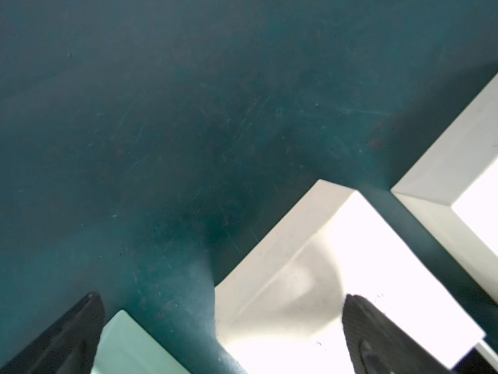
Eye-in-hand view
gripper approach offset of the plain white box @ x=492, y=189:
2.0 centimetres
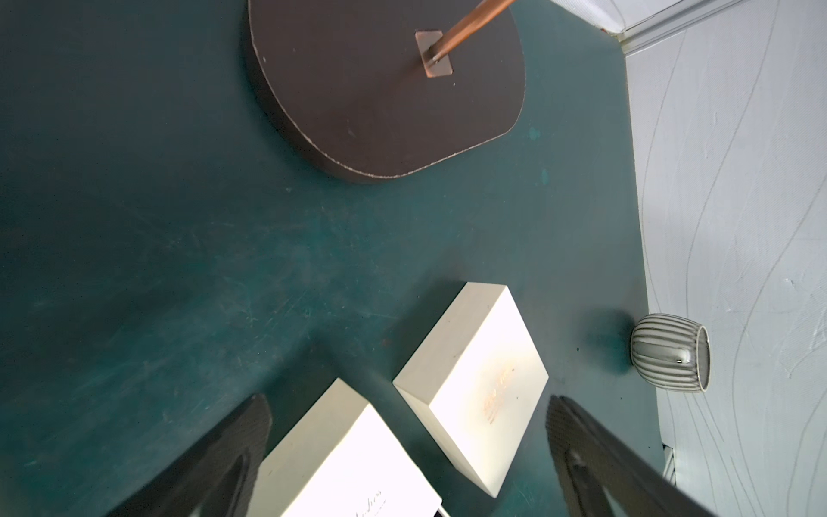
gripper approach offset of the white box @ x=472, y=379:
5.9 centimetres
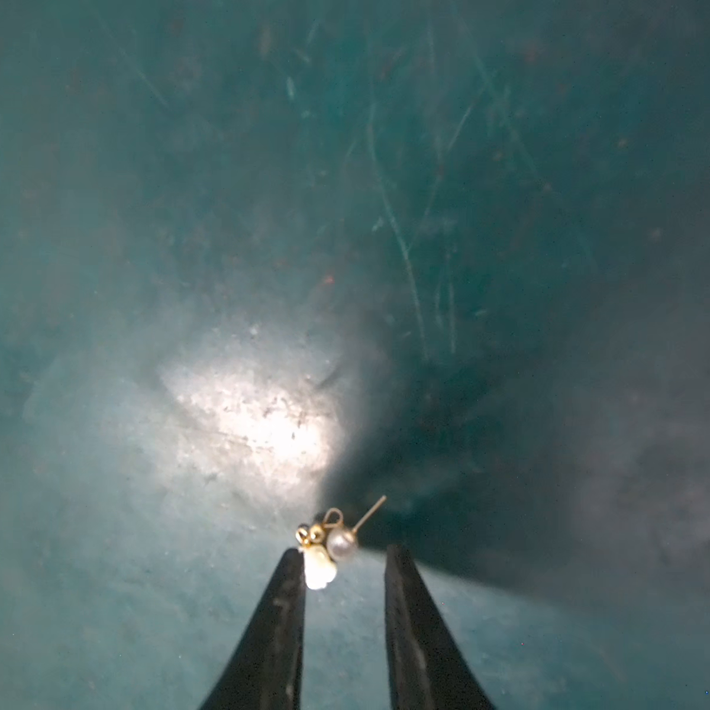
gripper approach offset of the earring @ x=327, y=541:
1.2 centimetres
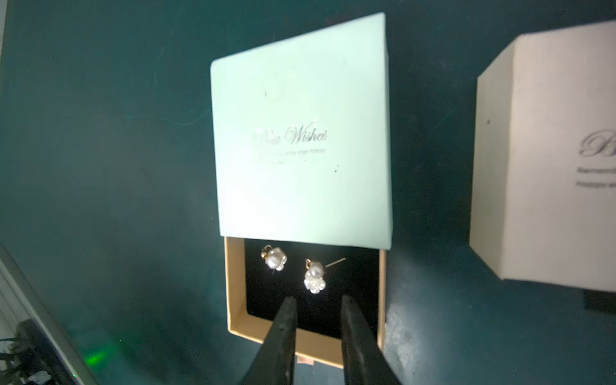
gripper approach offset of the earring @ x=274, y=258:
3.3 centimetres
